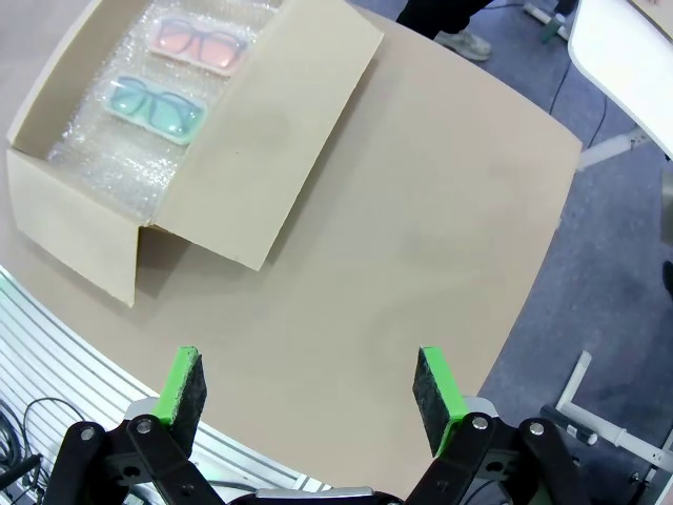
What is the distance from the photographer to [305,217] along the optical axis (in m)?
0.45

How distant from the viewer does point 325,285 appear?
1.476 feet

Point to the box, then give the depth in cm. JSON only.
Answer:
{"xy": [274, 138], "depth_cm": 39.2}

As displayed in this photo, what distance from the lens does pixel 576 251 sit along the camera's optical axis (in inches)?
55.51

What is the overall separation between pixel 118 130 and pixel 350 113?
1.028 ft

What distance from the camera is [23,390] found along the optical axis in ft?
1.83

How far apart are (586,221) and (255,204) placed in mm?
1567

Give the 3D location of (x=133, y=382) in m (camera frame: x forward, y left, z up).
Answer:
(0.579, 0.360, -0.214)

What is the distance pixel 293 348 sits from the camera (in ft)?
1.47

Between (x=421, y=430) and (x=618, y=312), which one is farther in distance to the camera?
(x=618, y=312)

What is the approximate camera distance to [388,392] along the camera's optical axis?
1.481ft

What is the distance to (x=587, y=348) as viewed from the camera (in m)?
1.40

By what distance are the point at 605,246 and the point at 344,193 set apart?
1545mm

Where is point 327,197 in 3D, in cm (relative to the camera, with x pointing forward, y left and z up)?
(45.3, 1.2, 7.6)

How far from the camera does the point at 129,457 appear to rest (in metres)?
0.08

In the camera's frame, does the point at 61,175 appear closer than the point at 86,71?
Yes

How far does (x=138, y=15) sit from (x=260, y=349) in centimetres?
51.9

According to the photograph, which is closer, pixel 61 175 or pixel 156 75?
pixel 61 175
